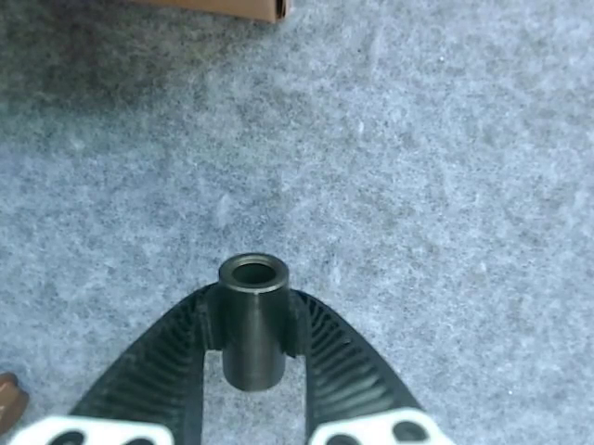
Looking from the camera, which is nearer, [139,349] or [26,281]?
[139,349]

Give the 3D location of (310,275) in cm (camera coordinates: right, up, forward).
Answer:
(0.2, -1.8, 14.2)

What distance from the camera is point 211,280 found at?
143 millimetres

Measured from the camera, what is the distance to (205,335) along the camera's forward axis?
11.0 centimetres

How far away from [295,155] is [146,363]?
7.9 centimetres

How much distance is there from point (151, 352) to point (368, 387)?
0.048 m

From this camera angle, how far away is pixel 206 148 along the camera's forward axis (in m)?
0.140

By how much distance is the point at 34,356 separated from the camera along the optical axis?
14.4 cm

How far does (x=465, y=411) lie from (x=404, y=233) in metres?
0.065

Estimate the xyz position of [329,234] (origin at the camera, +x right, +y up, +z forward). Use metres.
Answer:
(0.009, -0.004, 0.141)

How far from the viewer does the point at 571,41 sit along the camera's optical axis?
137 millimetres

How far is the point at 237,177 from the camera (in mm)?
141

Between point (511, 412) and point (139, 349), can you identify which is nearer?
point (139, 349)

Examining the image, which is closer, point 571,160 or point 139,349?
point 139,349

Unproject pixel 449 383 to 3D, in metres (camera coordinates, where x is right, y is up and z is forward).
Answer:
(0.050, -0.055, 0.143)

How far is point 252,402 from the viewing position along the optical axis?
0.473 feet

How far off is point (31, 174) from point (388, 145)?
120 mm

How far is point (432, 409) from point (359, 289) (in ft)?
0.158

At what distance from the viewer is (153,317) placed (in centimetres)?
14.3

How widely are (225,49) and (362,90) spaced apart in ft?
0.154

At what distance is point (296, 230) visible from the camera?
0.141m
